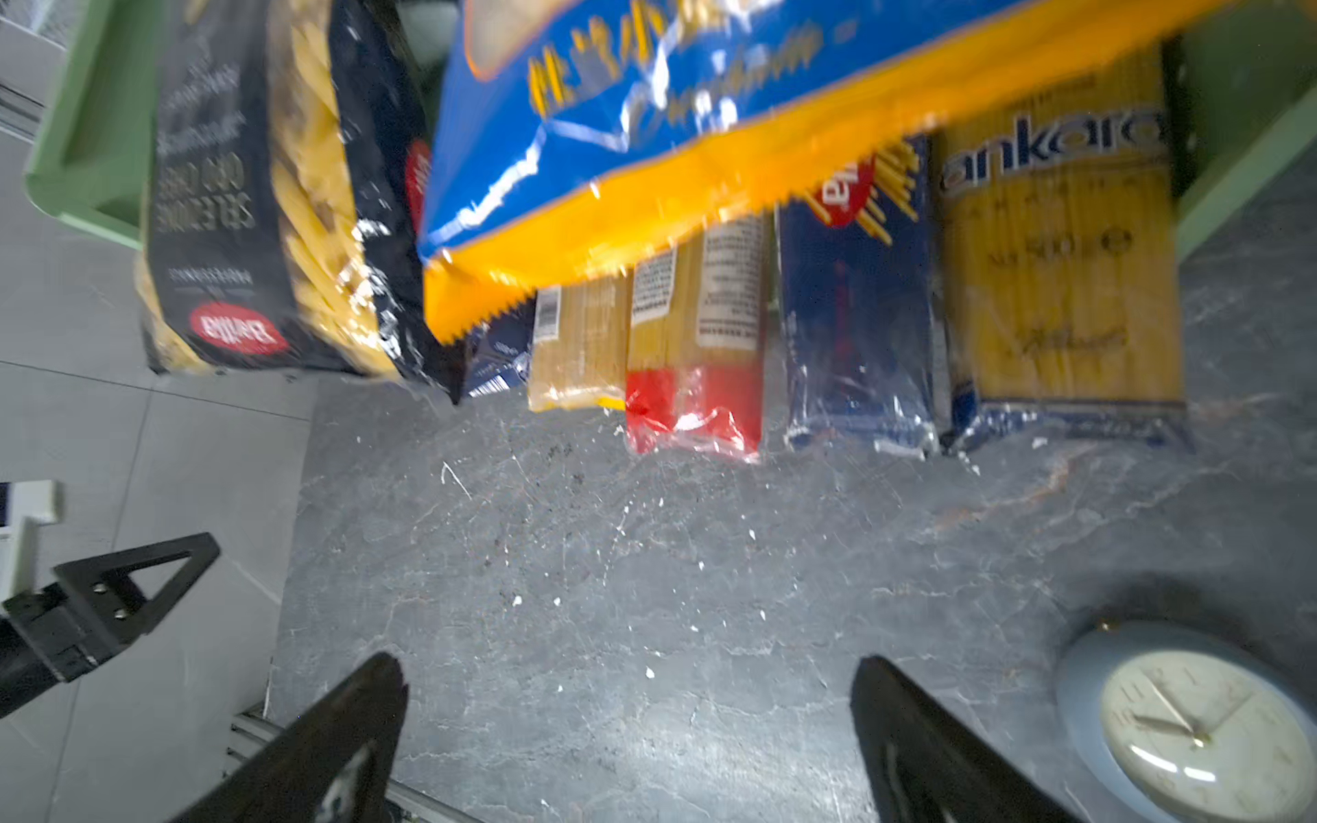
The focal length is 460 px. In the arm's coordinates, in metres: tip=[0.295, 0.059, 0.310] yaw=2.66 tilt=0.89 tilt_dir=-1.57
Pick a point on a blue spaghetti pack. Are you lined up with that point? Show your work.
Blue spaghetti pack: at (852, 230)
Spot straight below the gripper: (824, 589)
Error right in the picture ≈ 0.054 m
Error up in the picture ≈ 0.154 m
Picture right, in the arm's axes = (cos(yaw), sin(yaw)) = (cos(2.66), sin(2.66)) = (-0.886, 0.463)
Picture up, in the arm's axes = (-sin(yaw), cos(yaw)) = (-0.463, -0.886)
Move = error right · picture right + error up · picture up = 0.054 · (-0.886, 0.463) + 0.154 · (-0.463, -0.886) = (-0.119, -0.111) m
Target = tip + move = (0.295, 0.059) + (-0.119, -0.111) = (0.176, -0.052) m
Distance to move = √((-0.119)² + (-0.111)²) = 0.163 m
Lined up (within 0.02 m)? 0.163 ≥ 0.02, so no
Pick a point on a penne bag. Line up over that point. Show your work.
Penne bag: at (281, 264)
Spot straight below the gripper: (824, 589)
Error right in the picture ≈ -0.149 m
Error up in the picture ≈ 0.129 m
Picture right, in the arm's axes = (cos(yaw), sin(yaw)) = (cos(2.66), sin(2.66)) = (-0.886, 0.463)
Picture up, in the arm's axes = (-sin(yaw), cos(yaw)) = (-0.463, -0.886)
Move = error right · picture right + error up · picture up = -0.149 · (-0.886, 0.463) + 0.129 · (-0.463, -0.886) = (0.072, -0.183) m
Target = tip + move = (0.295, 0.059) + (0.072, -0.183) = (0.367, -0.124) m
Distance to move = √(0.072² + (-0.183)²) = 0.197 m
Already lined up (within 0.02 m)? 0.197 ≥ 0.02, so no
